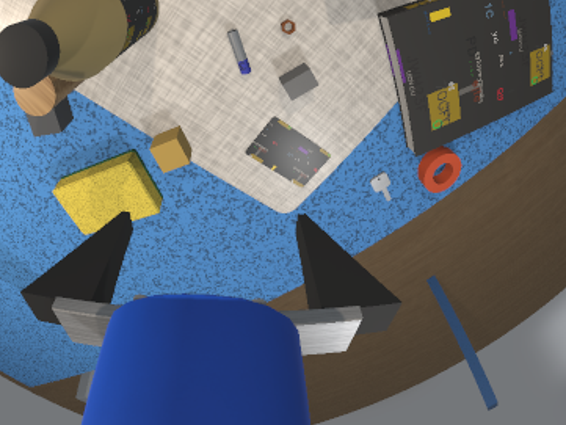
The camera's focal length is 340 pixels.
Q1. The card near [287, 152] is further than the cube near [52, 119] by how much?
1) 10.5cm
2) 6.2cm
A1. 1

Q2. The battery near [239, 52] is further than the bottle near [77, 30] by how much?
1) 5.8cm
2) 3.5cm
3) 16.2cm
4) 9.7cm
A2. 3

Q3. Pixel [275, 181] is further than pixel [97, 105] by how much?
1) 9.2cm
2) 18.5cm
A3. 1

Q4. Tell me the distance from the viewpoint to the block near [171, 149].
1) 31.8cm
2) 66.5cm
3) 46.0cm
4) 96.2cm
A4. 1

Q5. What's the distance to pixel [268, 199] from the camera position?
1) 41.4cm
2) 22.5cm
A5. 1

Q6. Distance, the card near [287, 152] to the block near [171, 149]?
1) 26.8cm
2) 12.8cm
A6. 2

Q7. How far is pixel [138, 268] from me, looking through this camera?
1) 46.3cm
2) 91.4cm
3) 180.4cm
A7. 1

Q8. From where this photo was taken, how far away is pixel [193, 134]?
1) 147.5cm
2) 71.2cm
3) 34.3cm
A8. 3

